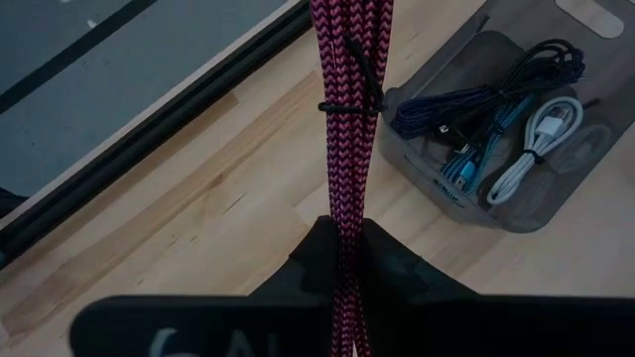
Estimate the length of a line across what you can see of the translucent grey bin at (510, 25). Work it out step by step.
Actual size ≈ 18.2 cm
Edge pixels: (456, 32), (598, 160)
Size in the image = sqrt((598 - 456)^2 + (160 - 32)^2) = 191 px
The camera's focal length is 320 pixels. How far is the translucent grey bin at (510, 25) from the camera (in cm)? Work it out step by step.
Depth = focal length * actual size / size in the image = 320 * 18.2 / 191 = 30.5 cm
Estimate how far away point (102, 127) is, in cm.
124.8
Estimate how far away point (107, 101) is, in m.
1.268
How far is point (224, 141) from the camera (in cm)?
31.4
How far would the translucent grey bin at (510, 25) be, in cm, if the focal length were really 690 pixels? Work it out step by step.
Depth = focal length * actual size / size in the image = 690 * 18.2 / 191 = 65.7 cm
